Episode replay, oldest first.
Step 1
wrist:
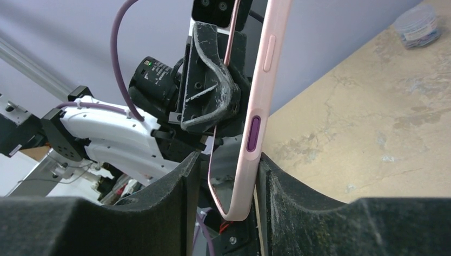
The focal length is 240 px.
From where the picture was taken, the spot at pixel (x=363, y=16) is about 55.8 centimeters away.
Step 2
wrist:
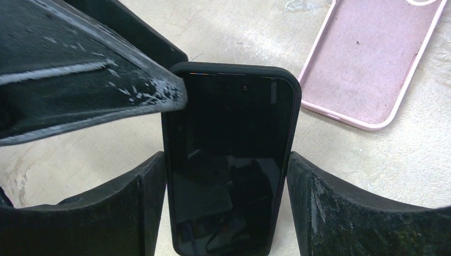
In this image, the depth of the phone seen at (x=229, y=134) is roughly 13.0 centimeters.
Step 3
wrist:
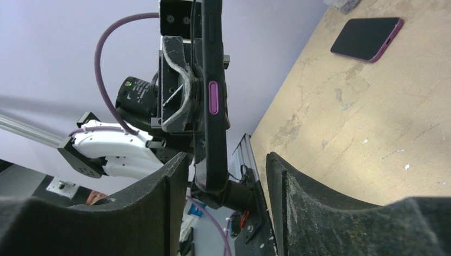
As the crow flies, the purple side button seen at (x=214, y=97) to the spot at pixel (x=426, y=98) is 26.3 centimeters.
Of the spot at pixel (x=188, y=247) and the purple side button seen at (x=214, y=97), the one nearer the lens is the purple side button seen at (x=214, y=97).
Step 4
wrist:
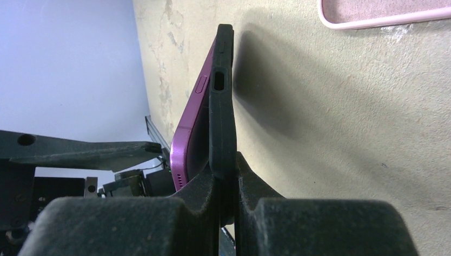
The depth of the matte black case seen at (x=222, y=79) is 13.6 centimeters.
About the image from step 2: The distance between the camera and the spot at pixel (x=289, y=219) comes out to 18.7 centimeters.
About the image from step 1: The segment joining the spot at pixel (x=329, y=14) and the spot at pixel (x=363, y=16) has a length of 8.4 centimeters.
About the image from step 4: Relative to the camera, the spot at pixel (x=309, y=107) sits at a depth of 15.9 centimeters.
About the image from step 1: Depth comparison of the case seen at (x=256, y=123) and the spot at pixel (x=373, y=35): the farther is the spot at pixel (x=373, y=35).
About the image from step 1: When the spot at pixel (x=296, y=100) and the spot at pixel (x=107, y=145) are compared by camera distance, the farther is the spot at pixel (x=296, y=100).
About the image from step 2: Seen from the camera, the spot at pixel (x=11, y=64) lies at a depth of 8.8 centimeters.
